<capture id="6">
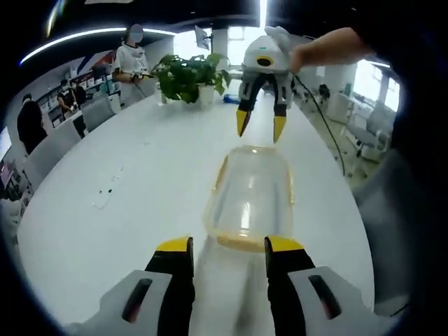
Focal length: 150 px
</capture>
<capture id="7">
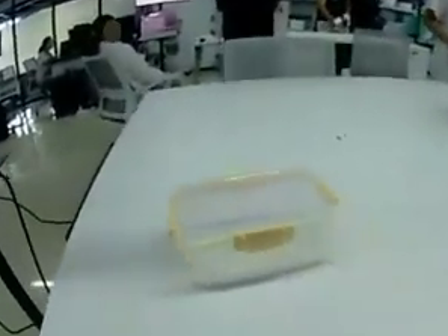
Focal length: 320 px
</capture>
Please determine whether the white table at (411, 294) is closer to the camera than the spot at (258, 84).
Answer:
Yes
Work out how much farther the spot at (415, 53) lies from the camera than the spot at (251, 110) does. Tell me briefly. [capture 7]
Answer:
Around 1632 mm deeper.
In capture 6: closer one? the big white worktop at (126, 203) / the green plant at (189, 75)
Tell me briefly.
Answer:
The big white worktop, I think.
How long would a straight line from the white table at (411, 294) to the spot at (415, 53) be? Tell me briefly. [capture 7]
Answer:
About 2959 mm, straight-line.
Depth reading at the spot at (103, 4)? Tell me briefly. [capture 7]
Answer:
4308 mm.
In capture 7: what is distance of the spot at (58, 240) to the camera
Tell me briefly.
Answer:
I'd estimate 1771 mm.
